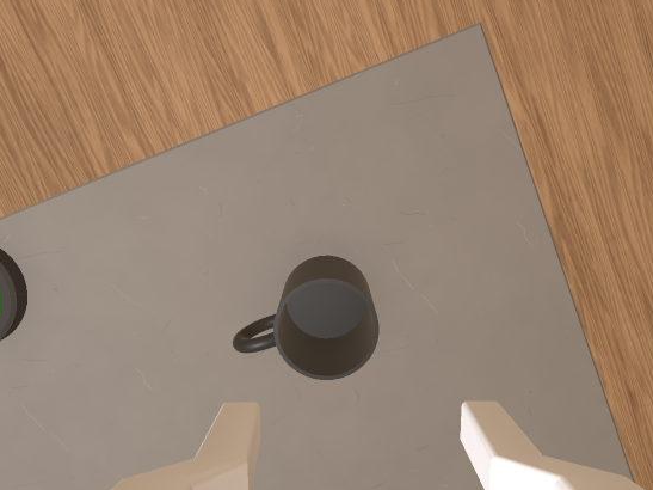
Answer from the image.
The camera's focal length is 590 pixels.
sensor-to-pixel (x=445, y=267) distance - 18.5 inches
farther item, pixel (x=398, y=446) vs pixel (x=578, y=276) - Pixel (x=578, y=276)
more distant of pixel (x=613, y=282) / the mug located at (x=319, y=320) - Pixel (x=613, y=282)
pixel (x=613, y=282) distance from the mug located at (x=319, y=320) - 37.2 inches
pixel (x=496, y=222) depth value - 18.3 inches
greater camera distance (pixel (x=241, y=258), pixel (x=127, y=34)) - Pixel (x=127, y=34)
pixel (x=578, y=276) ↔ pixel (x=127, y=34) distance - 40.1 inches
